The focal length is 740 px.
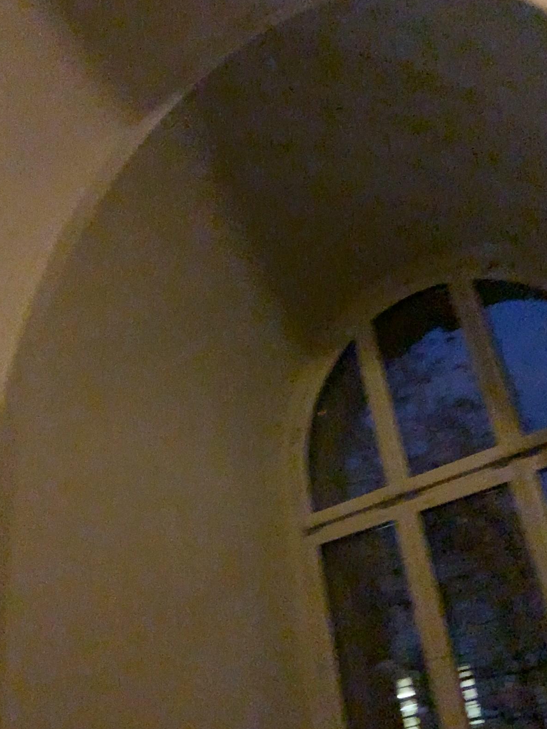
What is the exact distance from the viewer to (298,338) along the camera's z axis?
385 cm

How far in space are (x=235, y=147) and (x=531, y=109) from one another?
4.09 feet

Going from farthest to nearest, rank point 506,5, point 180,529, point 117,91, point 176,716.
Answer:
point 180,529, point 117,91, point 176,716, point 506,5

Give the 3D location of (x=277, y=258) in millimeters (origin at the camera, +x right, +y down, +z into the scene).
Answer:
(19, -509, 3547)

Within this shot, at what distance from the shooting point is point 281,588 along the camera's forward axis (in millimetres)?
3421

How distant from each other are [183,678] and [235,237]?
189 centimetres

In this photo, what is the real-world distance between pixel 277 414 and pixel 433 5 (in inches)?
84.8

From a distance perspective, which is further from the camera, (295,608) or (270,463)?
(270,463)

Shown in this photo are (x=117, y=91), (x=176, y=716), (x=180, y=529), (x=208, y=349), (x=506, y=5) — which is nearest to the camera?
(x=506, y=5)

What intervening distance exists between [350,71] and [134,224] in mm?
1104

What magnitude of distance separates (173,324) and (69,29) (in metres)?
1.29

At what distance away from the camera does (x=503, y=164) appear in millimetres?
2761

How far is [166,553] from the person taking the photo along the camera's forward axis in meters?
3.11

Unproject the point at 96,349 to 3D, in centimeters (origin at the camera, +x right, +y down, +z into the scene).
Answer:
(-77, -7, 321)

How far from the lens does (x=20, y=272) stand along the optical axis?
10.2ft

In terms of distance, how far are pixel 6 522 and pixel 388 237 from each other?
6.95 feet

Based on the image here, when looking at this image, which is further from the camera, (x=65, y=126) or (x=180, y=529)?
(x=180, y=529)

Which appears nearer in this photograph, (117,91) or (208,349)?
(117,91)

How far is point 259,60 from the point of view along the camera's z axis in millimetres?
2813

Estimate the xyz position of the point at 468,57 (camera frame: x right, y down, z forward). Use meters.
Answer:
(0.62, -0.98, 2.36)

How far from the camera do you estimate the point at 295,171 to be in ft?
10.6

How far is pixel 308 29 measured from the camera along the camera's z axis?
2.65 metres

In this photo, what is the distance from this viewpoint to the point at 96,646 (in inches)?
106
